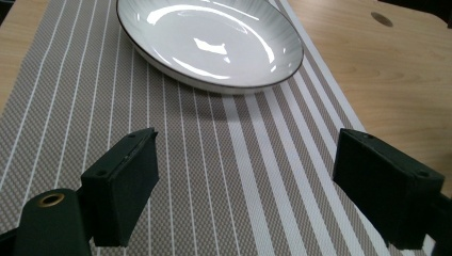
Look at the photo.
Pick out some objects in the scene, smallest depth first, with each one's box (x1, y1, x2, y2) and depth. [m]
1. gray striped placemat: [0, 0, 433, 256]; 0.172 m
2. white ceramic plate: [117, 0, 303, 94]; 0.248 m

